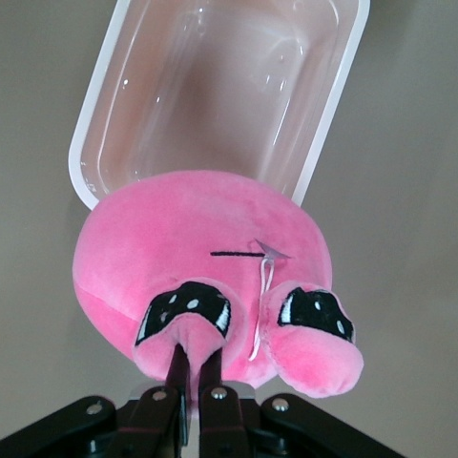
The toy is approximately 15.3 centimetres in width.
